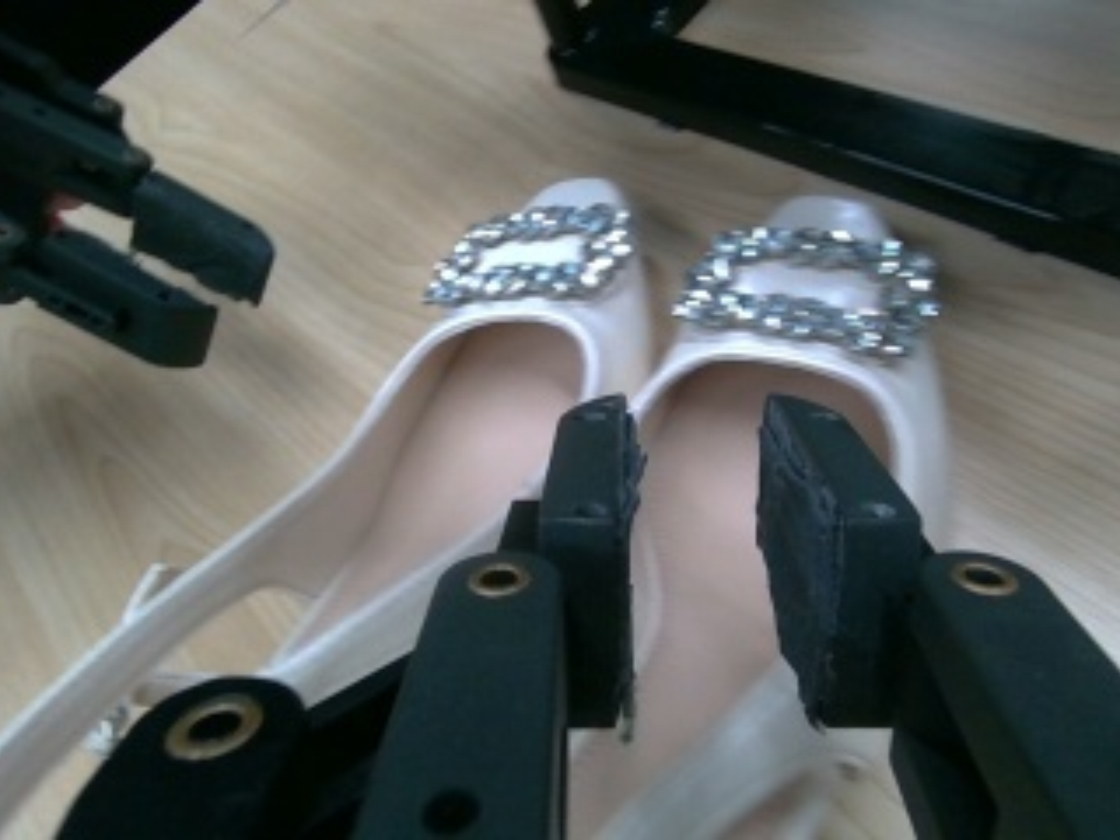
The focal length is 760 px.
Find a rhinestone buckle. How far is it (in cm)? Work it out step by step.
Location: (876, 330)
Opposite edges: (696, 264), (940, 309)
Apparent size = √((940 − 696)² + (309 − 264)²) = 248 px
Actual size ≈ 5.7 cm
Depth = focal length × actual size / apparent size = 760 × 5.7 / 248 = 17.5 cm
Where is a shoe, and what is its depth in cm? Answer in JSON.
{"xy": [537, 344], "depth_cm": 23.5}
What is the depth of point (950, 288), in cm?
21.2
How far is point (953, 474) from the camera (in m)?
0.187
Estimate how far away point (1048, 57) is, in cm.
24.0
